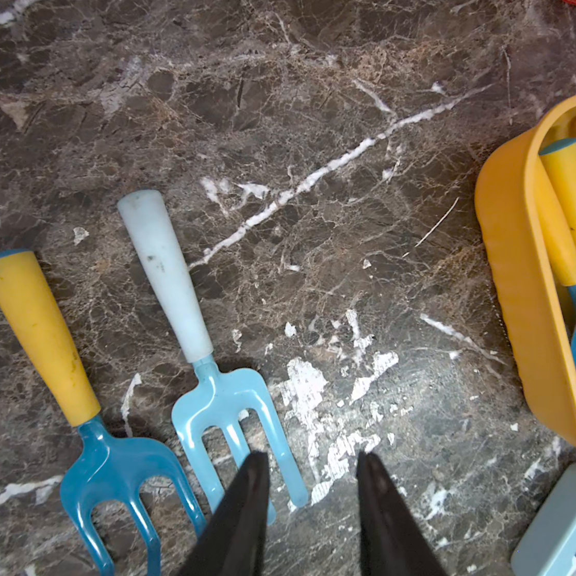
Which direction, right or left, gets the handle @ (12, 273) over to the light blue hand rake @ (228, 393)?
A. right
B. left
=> A.
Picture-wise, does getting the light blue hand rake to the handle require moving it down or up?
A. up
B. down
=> A.
